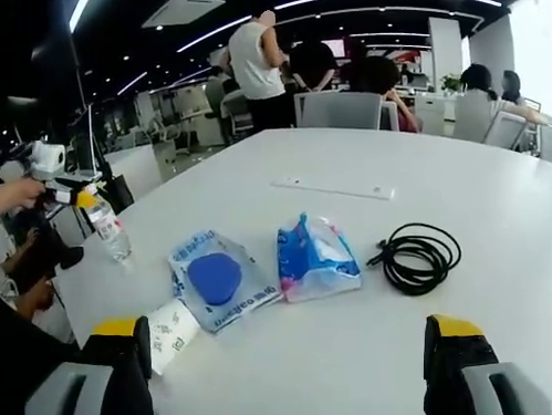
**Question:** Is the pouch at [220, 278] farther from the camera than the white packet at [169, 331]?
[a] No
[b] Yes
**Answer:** b

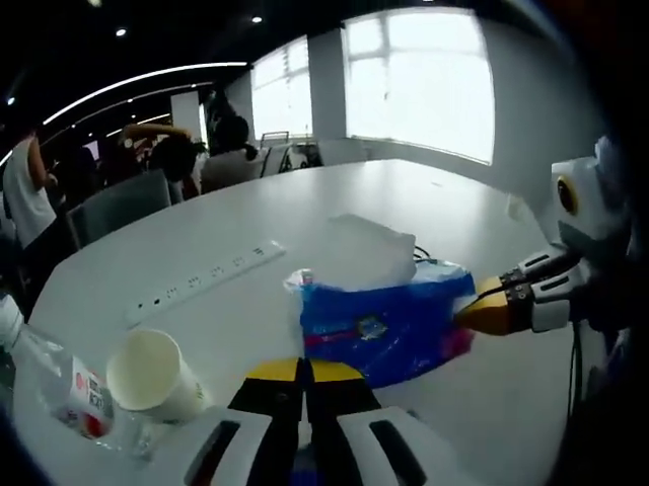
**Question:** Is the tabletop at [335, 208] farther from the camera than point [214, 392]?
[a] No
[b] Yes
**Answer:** b

